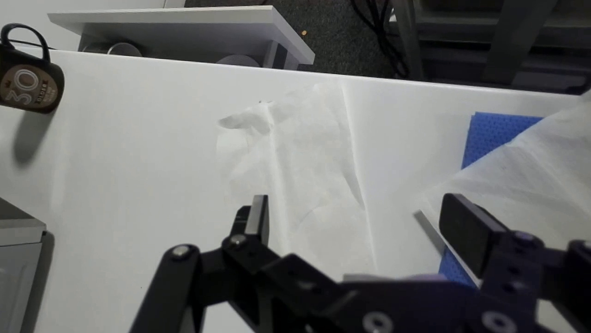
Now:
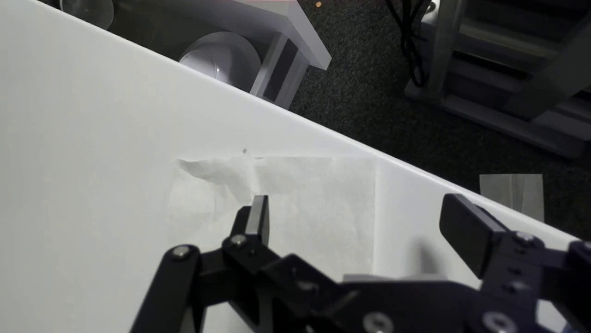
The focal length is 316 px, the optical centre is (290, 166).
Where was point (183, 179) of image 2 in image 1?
[223, 132]
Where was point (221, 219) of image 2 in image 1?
[254, 148]
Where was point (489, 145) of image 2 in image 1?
hidden
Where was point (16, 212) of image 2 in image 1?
[108, 196]
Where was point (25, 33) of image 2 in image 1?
[96, 76]
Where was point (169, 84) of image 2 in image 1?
[202, 76]
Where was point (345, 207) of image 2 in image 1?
[328, 113]
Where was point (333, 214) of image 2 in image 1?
[322, 119]
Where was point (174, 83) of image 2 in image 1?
[206, 74]
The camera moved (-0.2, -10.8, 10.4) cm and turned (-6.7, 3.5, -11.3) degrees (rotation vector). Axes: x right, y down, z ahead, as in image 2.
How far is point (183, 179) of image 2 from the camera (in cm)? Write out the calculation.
In image 1: (223, 132)
Lens distortion: small
Without the rotation = (223, 132) rotated by (6.7, -3.5, 11.3) degrees = (213, 78)
Disparity in y = 78 - 179 = -101 px
Pixels from centre = 78 - 166 = -88 px
Depth = (focal length * move down - pixels from centre * move ahead) / disparity = (316 * (-10.8) - (-88) * 10.4) / (-101) = (-3412.8 - (-915.2)) / (-101) = -2497.6 / (-101) = 24.7 cm
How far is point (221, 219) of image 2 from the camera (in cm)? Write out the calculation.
In image 1: (254, 148)
Lens distortion: small
Without the rotation = (254, 148) rotated by (6.7, -3.5, 11.3) degrees = (242, 102)
Disparity in y = 102 - 219 = -117 px
Pixels from centre = 102 - 166 = -64 px
Depth = (focal length * move down - pixels from centre * move ahead) / disparity = (316 * (-10.8) - (-64) * 10.4) / (-117) = (-3412.8 - (-665.6)) / (-117) = -2747.2 / (-117) = 23.5 cm
